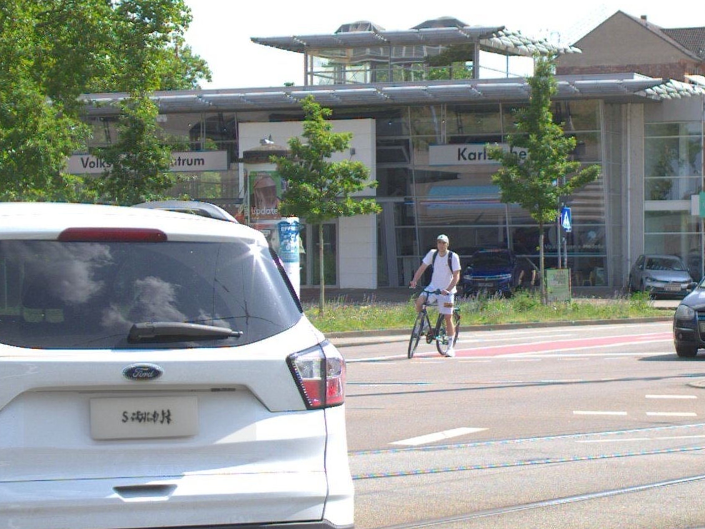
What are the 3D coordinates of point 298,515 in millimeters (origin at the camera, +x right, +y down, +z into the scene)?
(-164, 755, 6472)

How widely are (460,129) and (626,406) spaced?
5789cm

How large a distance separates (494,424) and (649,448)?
8.99 ft

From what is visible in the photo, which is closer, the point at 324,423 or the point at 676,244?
the point at 324,423

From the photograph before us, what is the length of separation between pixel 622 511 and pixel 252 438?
645 centimetres

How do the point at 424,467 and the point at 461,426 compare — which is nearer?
the point at 424,467

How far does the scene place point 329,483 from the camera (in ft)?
21.6

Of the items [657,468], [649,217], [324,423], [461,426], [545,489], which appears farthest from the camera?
[649,217]

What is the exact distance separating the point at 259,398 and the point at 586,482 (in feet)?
25.6

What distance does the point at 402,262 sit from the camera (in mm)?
79573

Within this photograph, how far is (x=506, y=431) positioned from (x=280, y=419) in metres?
11.5

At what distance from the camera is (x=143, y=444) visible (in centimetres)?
639

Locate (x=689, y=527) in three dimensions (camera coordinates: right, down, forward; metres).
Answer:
(1.84, 1.43, 11.69)

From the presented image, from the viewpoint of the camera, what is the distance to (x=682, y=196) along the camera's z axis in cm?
7707

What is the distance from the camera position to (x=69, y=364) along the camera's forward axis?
6281 mm

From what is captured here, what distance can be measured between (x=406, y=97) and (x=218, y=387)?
70.9 m

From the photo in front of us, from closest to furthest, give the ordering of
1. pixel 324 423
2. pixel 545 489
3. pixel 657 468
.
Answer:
1. pixel 324 423
2. pixel 545 489
3. pixel 657 468

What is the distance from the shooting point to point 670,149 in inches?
3070

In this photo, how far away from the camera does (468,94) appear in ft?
249

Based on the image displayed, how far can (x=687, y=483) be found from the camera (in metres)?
14.1

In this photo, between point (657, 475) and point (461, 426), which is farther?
point (461, 426)

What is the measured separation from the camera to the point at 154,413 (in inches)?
250

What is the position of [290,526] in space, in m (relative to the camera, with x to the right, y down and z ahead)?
(-0.19, 0.78, 6.44)
